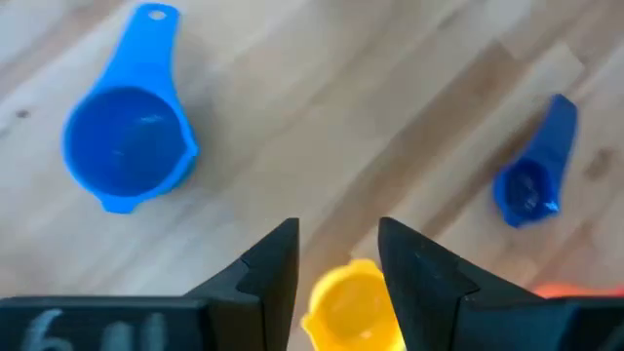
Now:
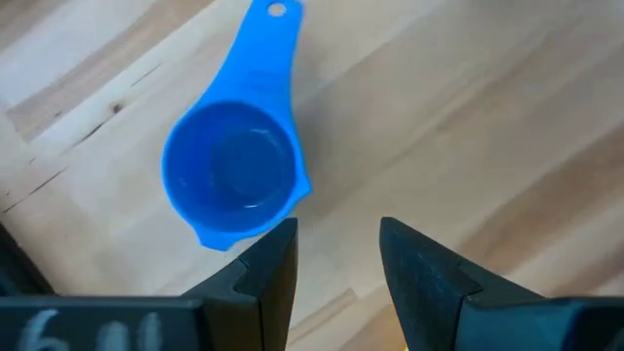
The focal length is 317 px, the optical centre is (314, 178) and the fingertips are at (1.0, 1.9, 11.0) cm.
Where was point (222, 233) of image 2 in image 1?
[123, 198]
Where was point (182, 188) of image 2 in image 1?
[84, 163]
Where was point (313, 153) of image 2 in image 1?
[205, 138]
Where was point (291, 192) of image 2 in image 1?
[181, 158]
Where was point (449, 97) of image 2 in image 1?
[316, 77]
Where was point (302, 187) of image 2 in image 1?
[191, 151]
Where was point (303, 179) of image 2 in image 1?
[191, 144]
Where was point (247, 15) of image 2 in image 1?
[132, 20]
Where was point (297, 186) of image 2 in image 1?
[187, 152]
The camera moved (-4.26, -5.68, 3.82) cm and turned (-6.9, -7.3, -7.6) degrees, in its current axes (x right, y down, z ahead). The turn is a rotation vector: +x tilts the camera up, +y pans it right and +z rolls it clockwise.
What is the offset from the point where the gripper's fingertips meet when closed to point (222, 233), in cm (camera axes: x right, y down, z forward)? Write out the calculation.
Match in image 1: (123, 198)
Lens distortion: small
Corrected for the turn = (123, 198) rotated by (6.9, 7.3, 7.6) degrees = (175, 138)
Shift in y = 138 - 233 = -95 px
Pixels from centre = 138 - 178 = -40 px
Depth = (focal length × move down - pixels from centre × move ahead) / shift = (317 × (-5.68) - (-40) × 3.82) / (-95) = (-1800.56 - (-152.8)) / (-95) = -1647.76 / (-95) = 17.3 cm
Right of the camera = (x - centre x) × depth / focal length = (222 - 314) × 17.3 / 317 = -5.0 cm
Down from the camera = (y - centre y) × depth / focal length = (233 - 178) × 17.3 / 317 = 3.0 cm
Offset = (right, down, depth) - fingertips = (-5.0, 3.0, 17.3) - (1.0, 1.9, 11.0) = (-6.0, 1.1, 6.3) cm
Between the fingers? no
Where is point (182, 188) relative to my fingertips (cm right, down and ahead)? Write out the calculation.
Match in image 1: (84, 163)
Lens distortion: small
Corrected for the turn = (84, 163) rotated by (6.9, 7.3, 7.6) degrees = (143, 101)
Shift in y = 101 - 188 = -87 px
Pixels from centre = 101 - 178 = -77 px
Depth = (focal length × move down - pixels from centre × move ahead) / shift = (317 × (-5.68) - (-77) × 3.82) / (-87) = (-1800.56 - (-294.14)) / (-87) = -1506.42 / (-87) = 17.3 cm
Right of the camera = (x - centre x) × depth / focal length = (182 - 314) × 17.3 / 317 = -7.2 cm
Down from the camera = (y - centre y) × depth / focal length = (188 - 178) × 17.3 / 317 = 0.5 cm
Offset = (right, down, depth) - fingertips = (-7.2, 0.5, 17.3) - (1.0, 1.9, 11.0) = (-8.2, -1.4, 6.3) cm
Between the fingers? no
